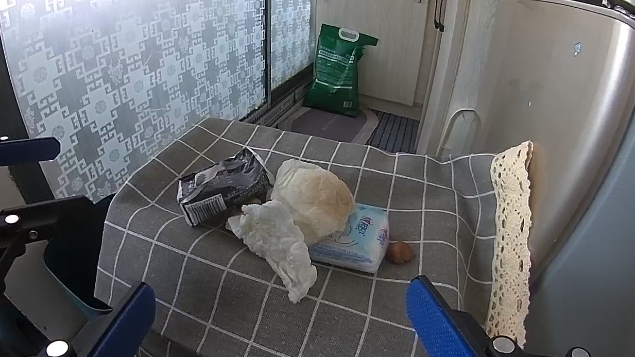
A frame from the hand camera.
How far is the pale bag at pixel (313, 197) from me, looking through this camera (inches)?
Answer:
8.8 inches
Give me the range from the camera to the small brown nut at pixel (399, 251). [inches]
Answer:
8.6 inches
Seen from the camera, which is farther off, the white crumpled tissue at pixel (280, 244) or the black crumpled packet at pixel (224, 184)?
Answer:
the black crumpled packet
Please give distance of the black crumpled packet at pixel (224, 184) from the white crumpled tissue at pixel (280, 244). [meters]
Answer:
0.072 meters
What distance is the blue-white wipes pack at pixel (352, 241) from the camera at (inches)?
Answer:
8.5 inches
